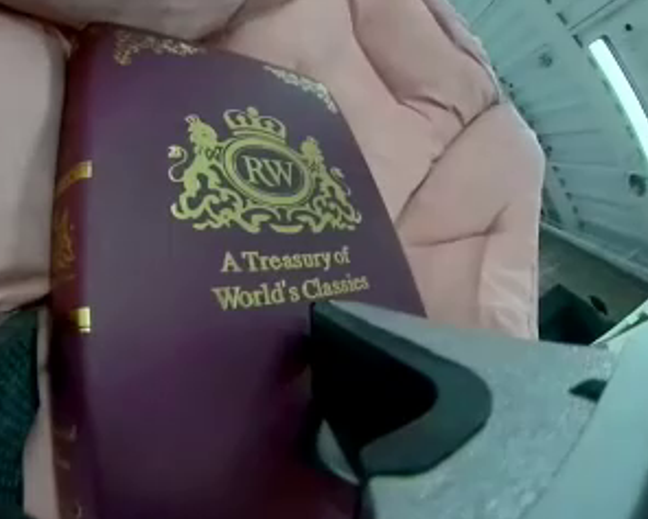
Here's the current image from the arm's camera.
Distance of the point at 364,38 from the lens?
~17.1 inches
How far into the scene is the point at 484,158, counting from the camera?
~20.9 inches
How far does the camera sit from the point at 425,44?
~18.3 inches
How far off is the point at 333,75 from whoever took this picture?
~16.3 inches
Camera distance of the point at 478,117?
~22.3 inches
What's the distance to the point at 465,101 from the camera position?
~20.8 inches
